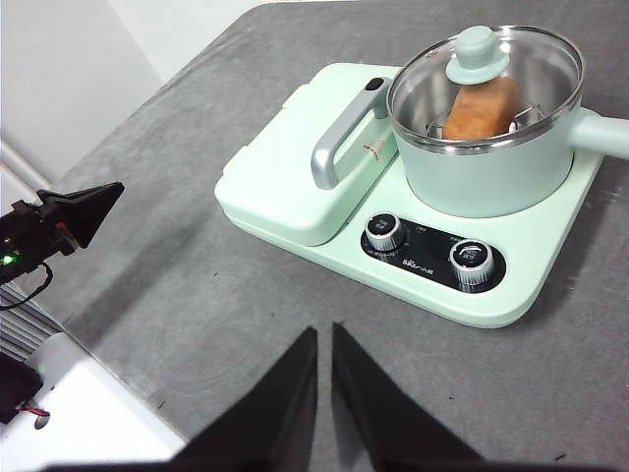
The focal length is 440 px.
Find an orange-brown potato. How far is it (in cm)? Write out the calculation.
Position in the image: (484, 112)
Edges: (452, 108), (516, 108)
Span in the image = 516 - 452 = 64 px
Real span ≈ 5.6 cm
Depth = focal length × real span / span in the image = 440 × 5.6 / 64 = 38.5 cm
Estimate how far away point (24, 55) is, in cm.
128.0
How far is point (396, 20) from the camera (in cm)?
79.0
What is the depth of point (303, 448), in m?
0.095
